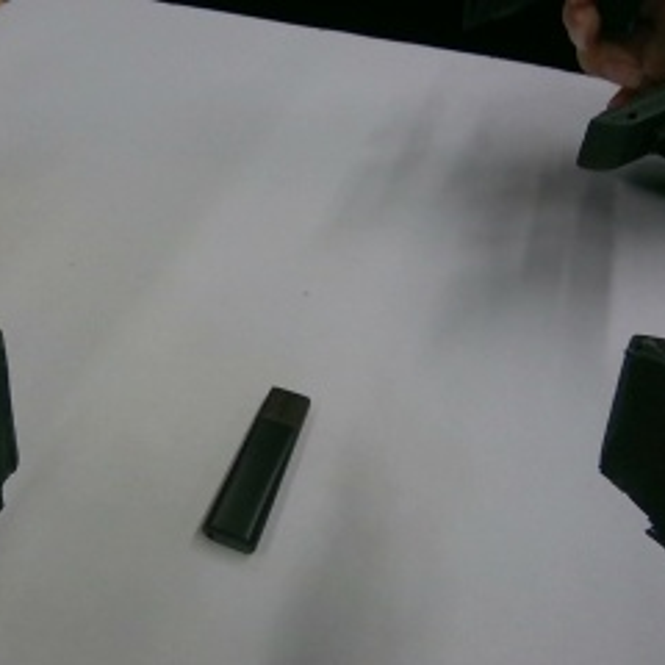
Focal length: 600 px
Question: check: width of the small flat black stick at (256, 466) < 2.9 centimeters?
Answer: yes

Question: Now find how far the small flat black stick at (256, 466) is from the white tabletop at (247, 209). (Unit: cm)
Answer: Best guess: 15.1 centimeters.

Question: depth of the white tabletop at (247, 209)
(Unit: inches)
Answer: About 12.1 inches from the camera.

